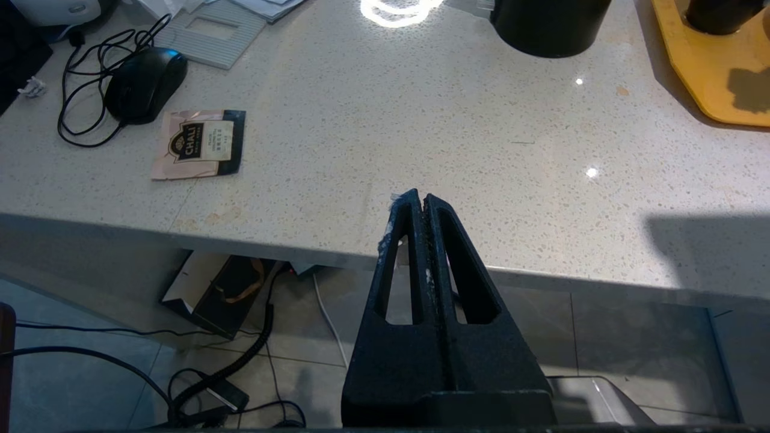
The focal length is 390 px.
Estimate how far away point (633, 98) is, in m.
0.46
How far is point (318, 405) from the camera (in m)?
1.07
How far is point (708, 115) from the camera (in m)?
0.43
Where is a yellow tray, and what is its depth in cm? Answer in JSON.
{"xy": [720, 64], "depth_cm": 48.1}
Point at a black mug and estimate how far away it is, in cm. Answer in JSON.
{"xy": [549, 27], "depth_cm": 45.9}
